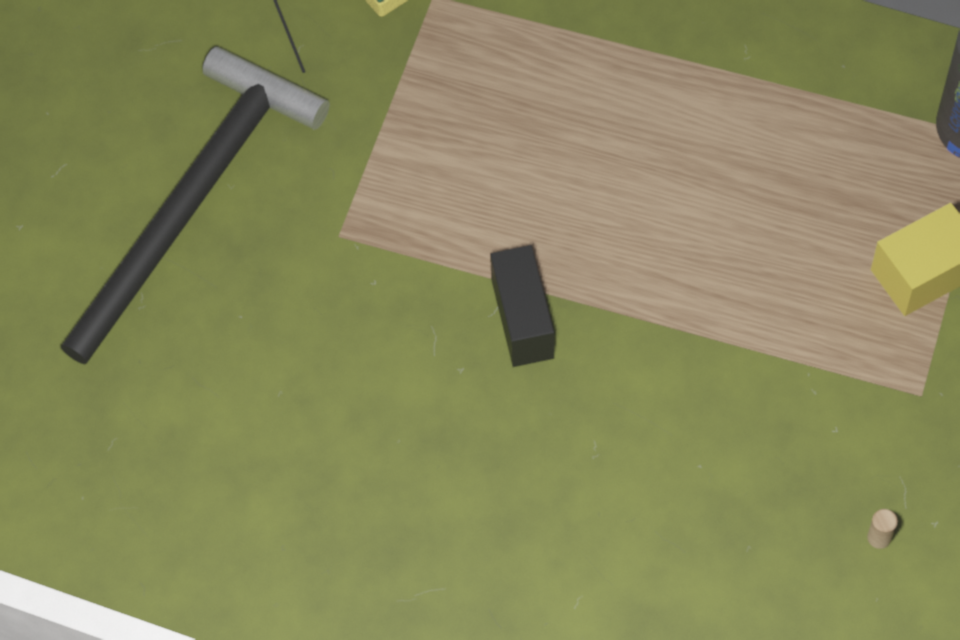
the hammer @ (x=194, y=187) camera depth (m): 2.01
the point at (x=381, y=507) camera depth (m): 1.91
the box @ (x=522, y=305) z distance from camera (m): 1.93
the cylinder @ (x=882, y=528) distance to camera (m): 1.85
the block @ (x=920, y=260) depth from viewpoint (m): 1.94
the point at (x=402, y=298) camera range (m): 1.99
